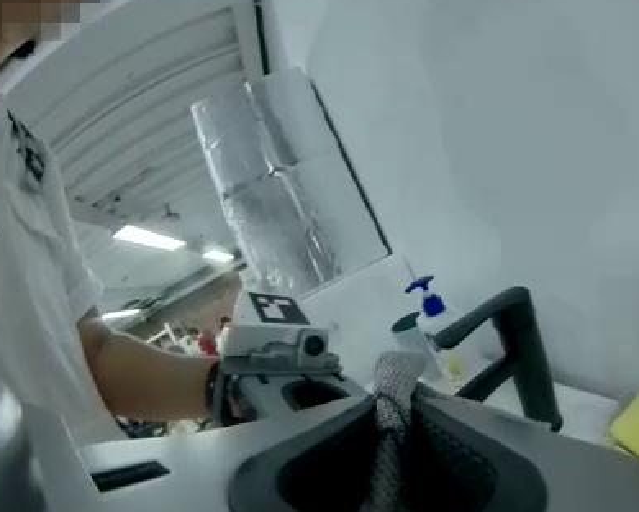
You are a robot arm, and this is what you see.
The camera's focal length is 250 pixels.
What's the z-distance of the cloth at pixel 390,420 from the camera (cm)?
8.7 cm.
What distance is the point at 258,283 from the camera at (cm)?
67.9 cm.
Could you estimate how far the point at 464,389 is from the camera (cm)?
17.7 cm.
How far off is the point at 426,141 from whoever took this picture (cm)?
34.6 cm.
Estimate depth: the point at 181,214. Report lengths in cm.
338.8 cm.
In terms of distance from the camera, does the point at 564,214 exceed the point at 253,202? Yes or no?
No.
